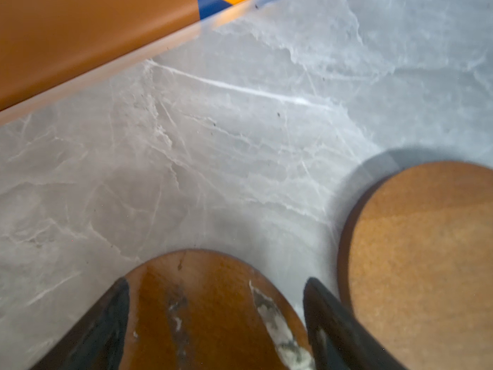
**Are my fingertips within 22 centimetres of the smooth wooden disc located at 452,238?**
yes

